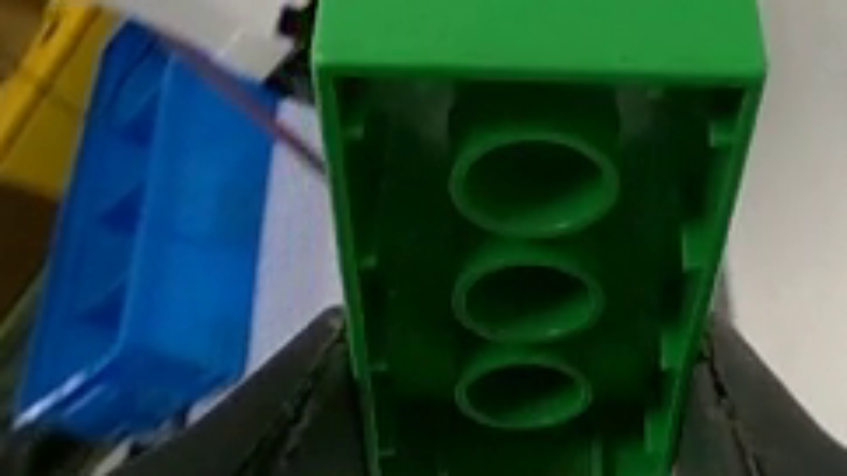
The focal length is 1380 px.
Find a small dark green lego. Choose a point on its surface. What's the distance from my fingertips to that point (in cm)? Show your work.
Where the fingertips would meet: at (531, 334), depth: about 14.9 cm
Small dark green lego: at (537, 141), depth: about 11.2 cm
Ahead = object depth - fingertip depth = 11.2 - 14.9 = -3.7 cm
Right of the fingertips: about 0.2 cm
Down from the fingertips: about -2.0 cm
Straight-line distance = sqrt(ahead^2 + right^2 + down^2) = sqrt((-3.7)^2 + 0.2^2 + (-2.0)^2) = 4.2 cm
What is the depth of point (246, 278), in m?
0.929
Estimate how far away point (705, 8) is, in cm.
10.1
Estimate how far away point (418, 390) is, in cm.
13.2
